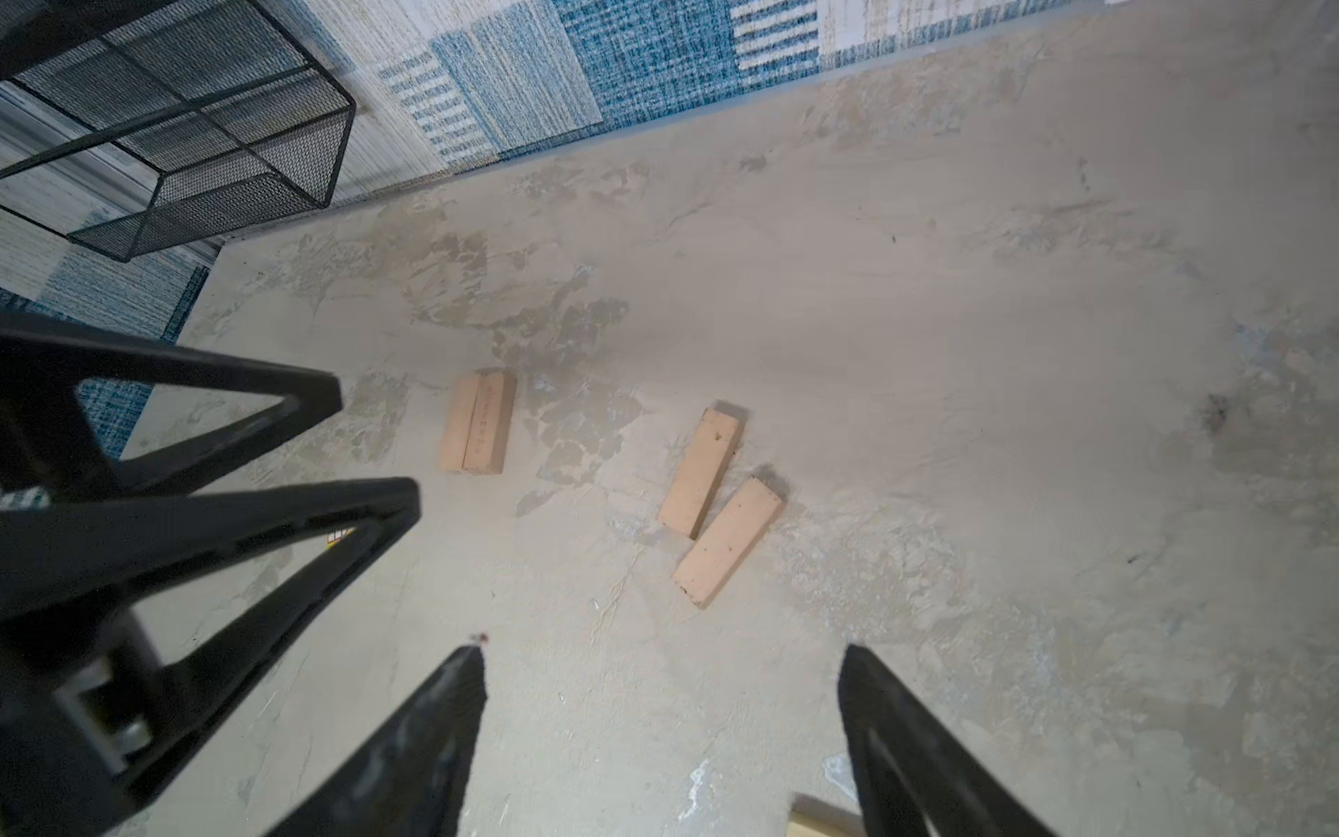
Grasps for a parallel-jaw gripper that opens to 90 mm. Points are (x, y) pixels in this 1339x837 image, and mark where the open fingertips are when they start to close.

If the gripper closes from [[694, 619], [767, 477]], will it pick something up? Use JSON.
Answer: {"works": true}

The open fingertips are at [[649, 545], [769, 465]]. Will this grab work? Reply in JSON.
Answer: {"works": false, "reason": "slips"}

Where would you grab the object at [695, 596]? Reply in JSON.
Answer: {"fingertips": [[677, 596], [782, 488]]}

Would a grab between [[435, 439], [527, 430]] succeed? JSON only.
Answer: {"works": true}

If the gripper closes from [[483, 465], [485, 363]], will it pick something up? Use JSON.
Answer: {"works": false, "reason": "finger_hits_object"}

